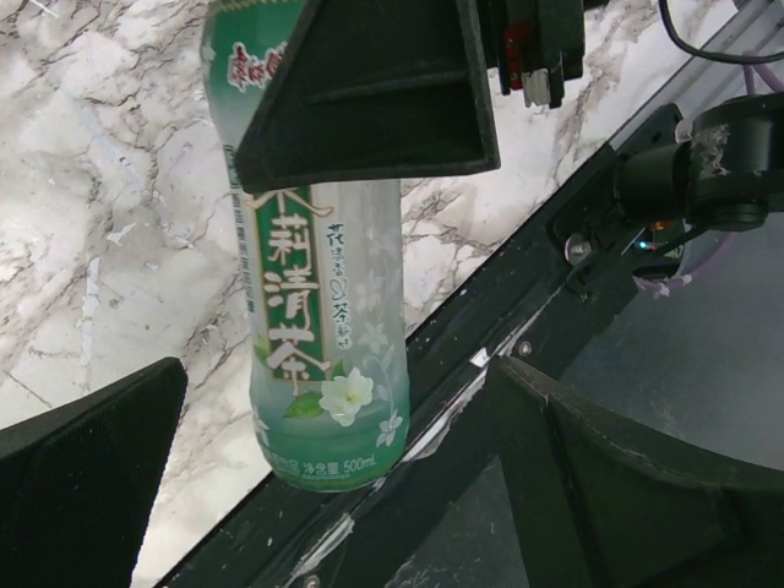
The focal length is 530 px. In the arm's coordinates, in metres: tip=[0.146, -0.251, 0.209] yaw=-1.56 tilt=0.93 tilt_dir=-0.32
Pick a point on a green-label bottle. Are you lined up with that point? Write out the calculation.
Green-label bottle: at (321, 232)
Going straight down, the gripper lands at: (293, 353)
Error right in the image: about 0.003 m
Error up in the image: about 0.040 m
Image right, in the arm's axes = (cos(yaw), sin(yaw)) = (cos(-1.56), sin(-1.56)) = (0.011, -1.000)
Image up, in the arm's axes = (-sin(yaw), cos(yaw)) = (1.000, 0.011)
Move = error right * image right + error up * image up = 0.003 * (0.011, -1.000) + 0.040 * (1.000, 0.011) = (0.040, -0.003) m
New position = tip + move = (0.146, -0.251) + (0.040, -0.003) = (0.186, -0.254) m
Length of the move = sqrt(0.040^2 + (-0.003)^2) = 0.040 m
Lined up (within 0.02 m)? 0.040 >= 0.02, so no
